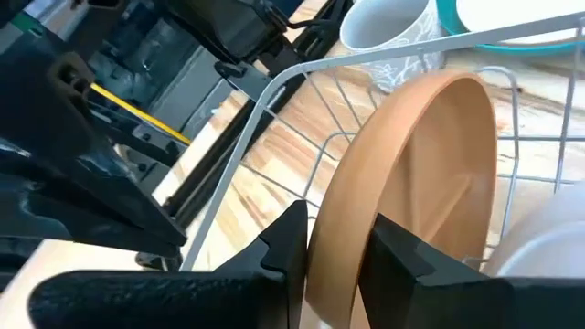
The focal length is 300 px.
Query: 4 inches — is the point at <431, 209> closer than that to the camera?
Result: No
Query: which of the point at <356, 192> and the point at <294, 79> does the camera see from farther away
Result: The point at <294, 79>
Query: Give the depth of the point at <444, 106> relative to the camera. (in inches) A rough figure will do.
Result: 5 inches
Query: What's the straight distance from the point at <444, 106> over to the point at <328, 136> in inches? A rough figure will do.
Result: 11 inches
